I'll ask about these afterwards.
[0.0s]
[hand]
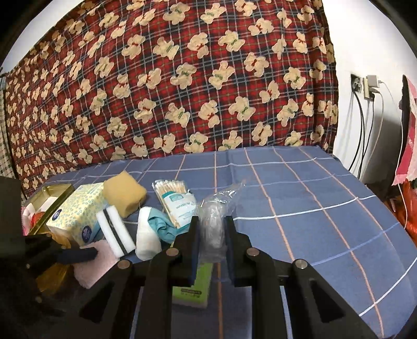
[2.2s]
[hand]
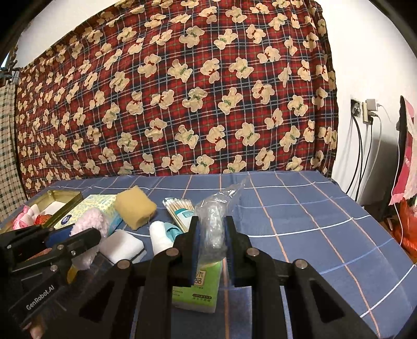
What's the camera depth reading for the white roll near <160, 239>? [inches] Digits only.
7.8
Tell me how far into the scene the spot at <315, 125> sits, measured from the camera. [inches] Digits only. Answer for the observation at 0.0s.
16.7
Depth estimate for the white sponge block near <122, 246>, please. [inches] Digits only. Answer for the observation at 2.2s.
7.1
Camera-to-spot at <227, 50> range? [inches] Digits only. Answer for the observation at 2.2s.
14.0
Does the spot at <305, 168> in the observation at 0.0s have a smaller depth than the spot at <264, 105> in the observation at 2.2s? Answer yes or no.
Yes.
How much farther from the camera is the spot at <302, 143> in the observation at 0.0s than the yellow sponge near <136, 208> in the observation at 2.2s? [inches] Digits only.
8.4
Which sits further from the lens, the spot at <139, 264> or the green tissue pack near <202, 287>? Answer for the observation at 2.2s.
green tissue pack near <202, 287>
